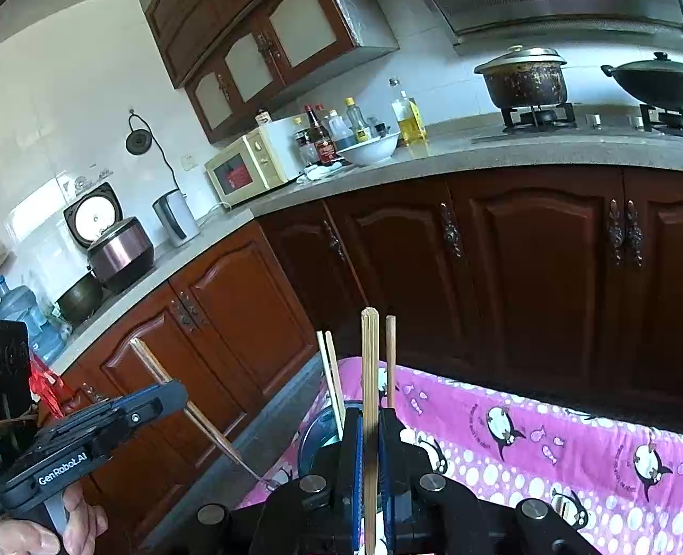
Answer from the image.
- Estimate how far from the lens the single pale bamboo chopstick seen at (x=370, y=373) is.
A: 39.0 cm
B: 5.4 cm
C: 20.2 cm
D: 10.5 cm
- D
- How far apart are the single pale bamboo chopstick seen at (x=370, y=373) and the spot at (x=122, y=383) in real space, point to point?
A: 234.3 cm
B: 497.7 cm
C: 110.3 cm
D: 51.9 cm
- C
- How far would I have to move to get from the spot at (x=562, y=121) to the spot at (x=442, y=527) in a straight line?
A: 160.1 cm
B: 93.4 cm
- B
